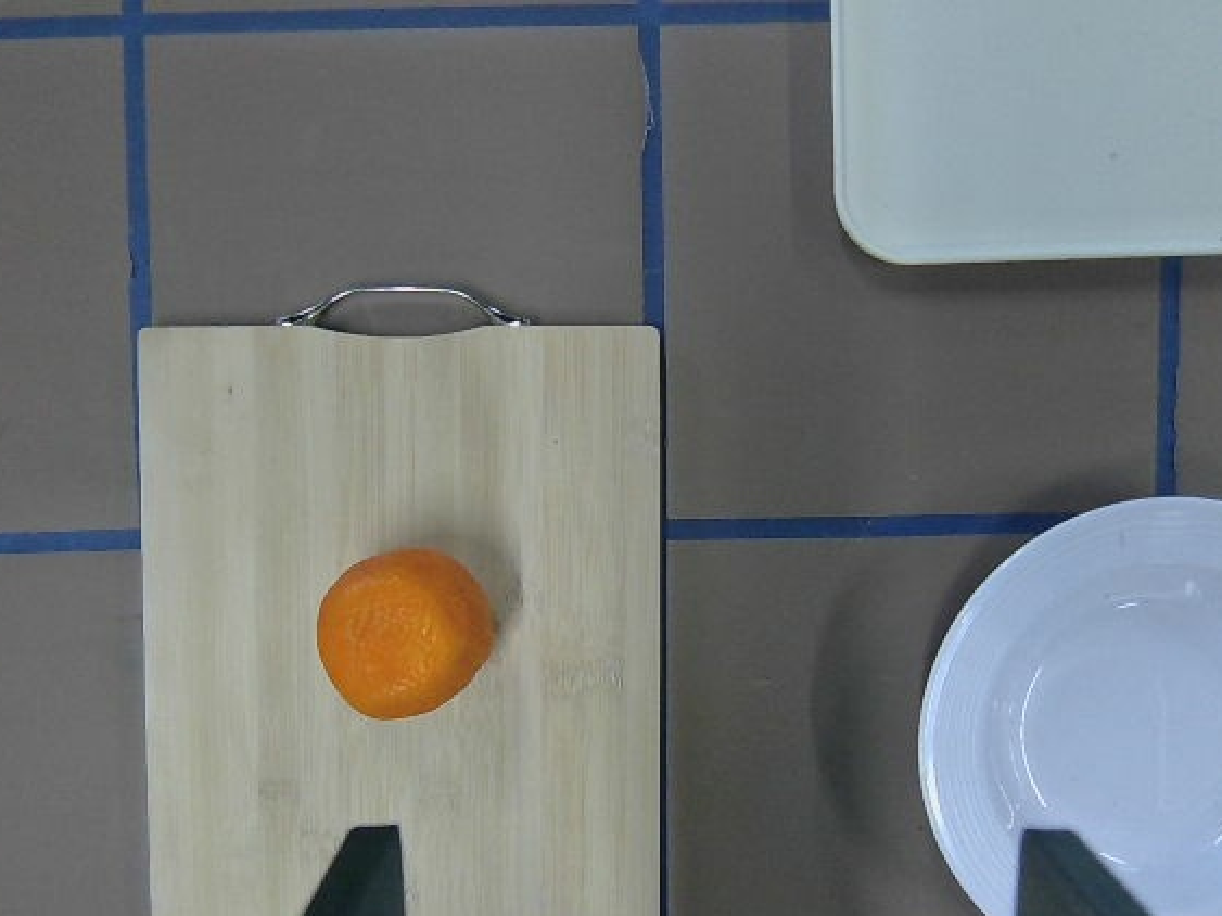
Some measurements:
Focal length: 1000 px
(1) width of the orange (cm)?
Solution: 7.4 cm
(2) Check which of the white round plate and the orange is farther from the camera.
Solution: the white round plate
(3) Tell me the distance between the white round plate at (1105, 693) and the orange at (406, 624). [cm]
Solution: 32.7 cm
